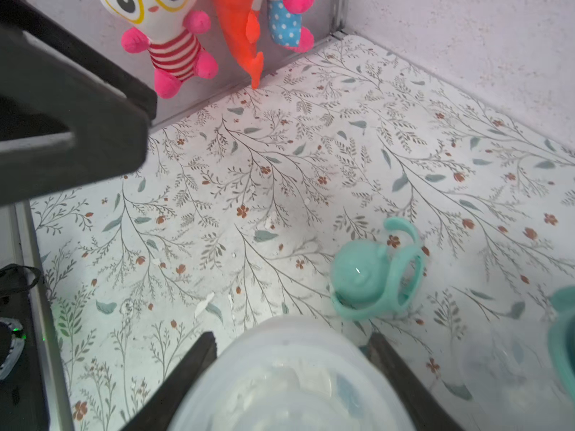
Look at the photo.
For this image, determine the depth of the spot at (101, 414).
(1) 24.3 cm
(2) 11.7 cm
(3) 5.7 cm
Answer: 1
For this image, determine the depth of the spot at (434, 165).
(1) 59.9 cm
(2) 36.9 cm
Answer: 2
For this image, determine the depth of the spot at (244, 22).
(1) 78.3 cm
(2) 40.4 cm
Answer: 2
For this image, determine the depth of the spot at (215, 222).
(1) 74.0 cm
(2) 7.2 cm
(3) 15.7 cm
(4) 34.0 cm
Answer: 4
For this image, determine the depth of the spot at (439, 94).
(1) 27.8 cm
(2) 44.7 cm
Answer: 2
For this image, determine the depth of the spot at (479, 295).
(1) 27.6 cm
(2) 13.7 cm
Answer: 1
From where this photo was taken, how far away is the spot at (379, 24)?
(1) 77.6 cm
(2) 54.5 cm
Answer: 2
